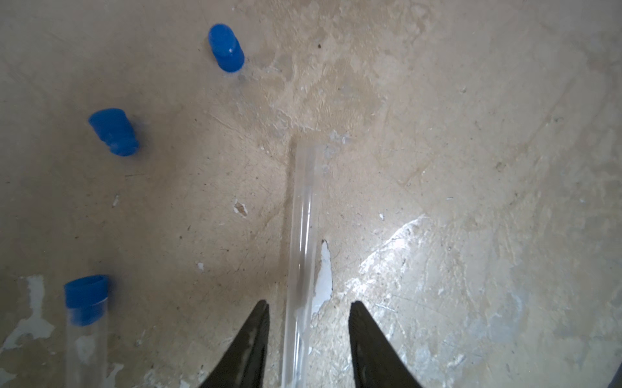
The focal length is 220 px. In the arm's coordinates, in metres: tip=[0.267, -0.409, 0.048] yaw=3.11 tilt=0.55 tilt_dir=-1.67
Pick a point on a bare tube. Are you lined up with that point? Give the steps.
Bare tube: pixel (303, 241)
Where the gripper would land: (307, 287)
Error right in the picture ≈ -0.003 m
Error up in the picture ≈ 0.025 m
Picture right, in the arm's axes = (cos(yaw), sin(yaw)) = (cos(3.11), sin(3.11)) = (-1.000, 0.032)
Picture up, in the arm's axes = (-sin(yaw), cos(yaw)) = (-0.032, -1.000)
Move = error right * picture right + error up * picture up = -0.003 * (-1.000, 0.032) + 0.025 * (-0.032, -1.000) = (0.002, -0.025) m
New position = tip + move = (0.267, -0.409) + (0.002, -0.025) = (0.269, -0.434) m
Distance to move = sqrt(0.002^2 + (-0.025)^2) = 0.025 m
Lined up (within 0.02 m)? 0.025 >= 0.02, so no
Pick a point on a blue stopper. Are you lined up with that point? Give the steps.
Blue stopper: pixel (221, 38)
Where the gripper would land: (307, 287)
Error right in the picture ≈ -0.044 m
Error up in the picture ≈ 0.126 m
Picture right, in the arm's axes = (cos(yaw), sin(yaw)) = (cos(3.11), sin(3.11)) = (-1.000, 0.032)
Picture up, in the arm's axes = (-sin(yaw), cos(yaw)) = (-0.032, -1.000)
Move = error right * picture right + error up * picture up = -0.044 * (-1.000, 0.032) + 0.126 * (-0.032, -1.000) = (0.040, -0.127) m
New position = tip + move = (0.267, -0.409) + (0.040, -0.127) = (0.307, -0.536) m
Distance to move = sqrt(0.040^2 + (-0.127)^2) = 0.133 m
Lined up (within 0.02 m)? 0.133 >= 0.02, so no
